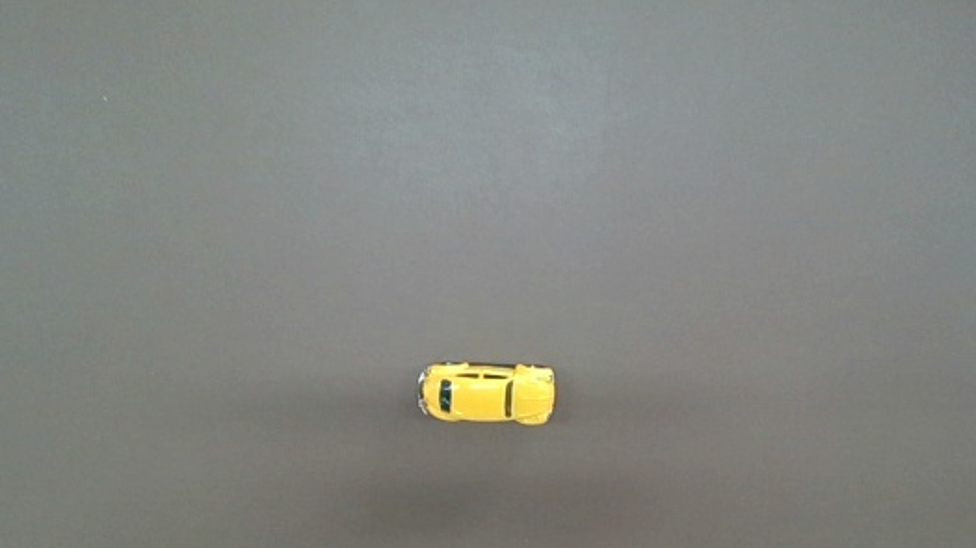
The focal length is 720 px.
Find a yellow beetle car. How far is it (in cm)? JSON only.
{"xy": [460, 392], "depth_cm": 55.9}
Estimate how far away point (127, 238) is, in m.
0.563
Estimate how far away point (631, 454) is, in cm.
61.1
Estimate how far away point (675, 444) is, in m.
0.610
